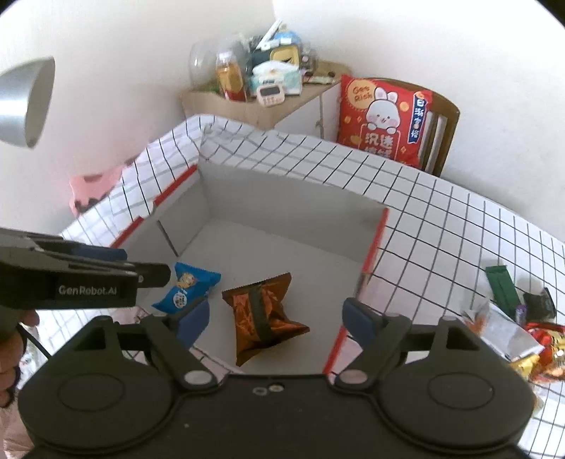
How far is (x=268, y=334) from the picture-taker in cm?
24.8

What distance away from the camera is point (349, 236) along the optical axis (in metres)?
0.32

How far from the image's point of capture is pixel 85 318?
32.2cm

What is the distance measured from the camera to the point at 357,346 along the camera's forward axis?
0.27 meters

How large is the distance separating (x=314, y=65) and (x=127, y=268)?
1.08 m

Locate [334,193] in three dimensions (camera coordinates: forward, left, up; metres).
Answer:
(0.291, -0.064, 0.054)

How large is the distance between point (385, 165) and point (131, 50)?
2.335 feet

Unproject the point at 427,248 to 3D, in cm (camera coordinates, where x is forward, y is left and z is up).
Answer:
(34.6, -22.1, -1.0)

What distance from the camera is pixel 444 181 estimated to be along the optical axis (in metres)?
0.44

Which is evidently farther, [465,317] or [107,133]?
[107,133]

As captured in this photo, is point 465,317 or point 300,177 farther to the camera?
point 300,177

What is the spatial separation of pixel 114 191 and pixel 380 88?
2.973 ft

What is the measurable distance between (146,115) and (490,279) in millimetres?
880

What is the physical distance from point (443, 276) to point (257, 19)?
109.1 cm

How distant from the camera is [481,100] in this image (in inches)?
25.79

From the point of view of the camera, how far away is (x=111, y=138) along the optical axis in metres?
0.57

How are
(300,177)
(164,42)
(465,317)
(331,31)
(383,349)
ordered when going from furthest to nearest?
(331,31)
(164,42)
(300,177)
(465,317)
(383,349)

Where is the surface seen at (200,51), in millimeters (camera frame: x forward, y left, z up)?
(584, 222, 540)

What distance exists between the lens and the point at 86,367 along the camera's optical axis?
1.96 inches

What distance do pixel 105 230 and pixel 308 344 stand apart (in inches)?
16.81

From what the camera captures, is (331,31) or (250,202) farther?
(331,31)

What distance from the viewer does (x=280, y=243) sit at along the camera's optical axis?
38.1cm

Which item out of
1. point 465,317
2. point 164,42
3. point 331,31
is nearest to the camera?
point 465,317
